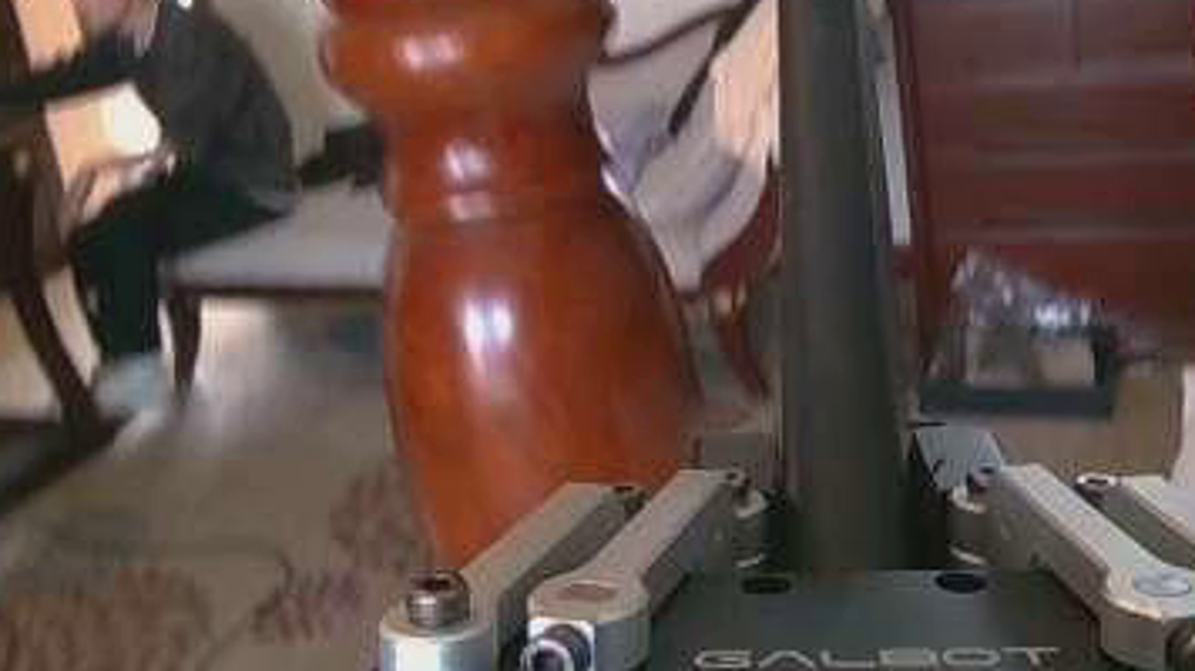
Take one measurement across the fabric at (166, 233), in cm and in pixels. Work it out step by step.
Actual size ≈ 44.0 cm
Edge pixels: (90, 321), (213, 179)
Size in pixels = √((213 - 90)² + (321 - 179)²) = 188 px
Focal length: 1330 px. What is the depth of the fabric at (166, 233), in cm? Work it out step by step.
Distance = focal length × actual size / size in pixels = 1330 × 44.0 / 188 = 311.3 cm
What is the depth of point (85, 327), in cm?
347.5
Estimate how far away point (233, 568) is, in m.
2.540
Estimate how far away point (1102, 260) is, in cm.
296.5
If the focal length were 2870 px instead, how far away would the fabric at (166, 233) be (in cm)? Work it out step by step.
Distance = focal length × actual size / size in pixels = 2870 × 44.0 / 188 = 671.7 cm
